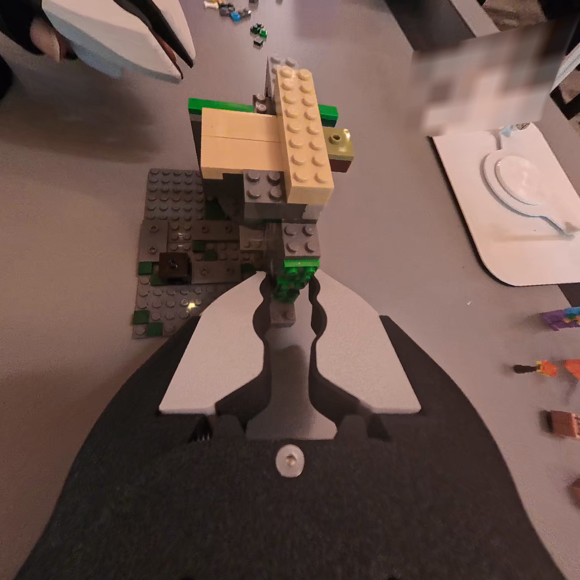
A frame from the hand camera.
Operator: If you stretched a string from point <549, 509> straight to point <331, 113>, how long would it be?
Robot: Roughly 11.0 inches in a straight line.
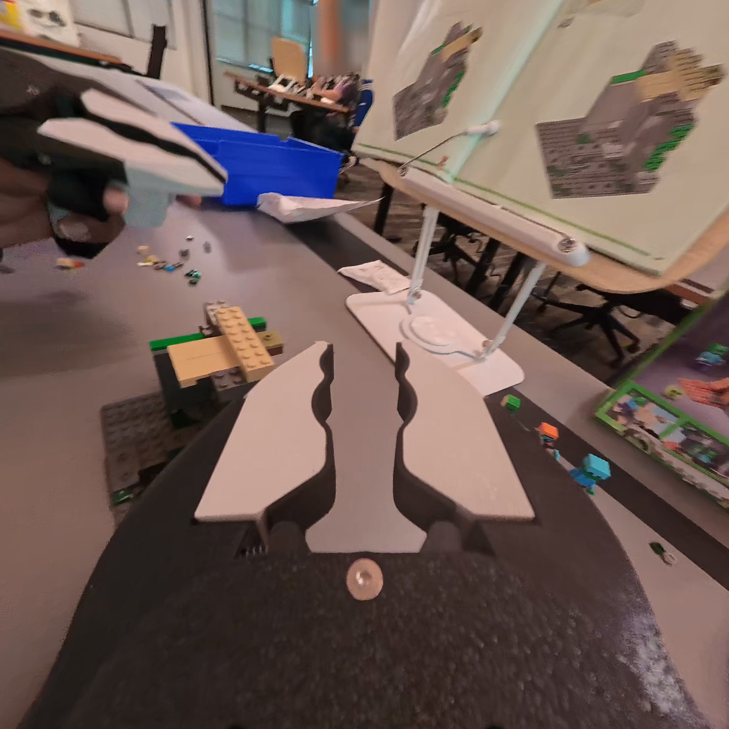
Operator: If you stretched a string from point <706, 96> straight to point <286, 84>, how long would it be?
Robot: Roughly 141.9 inches in a straight line.
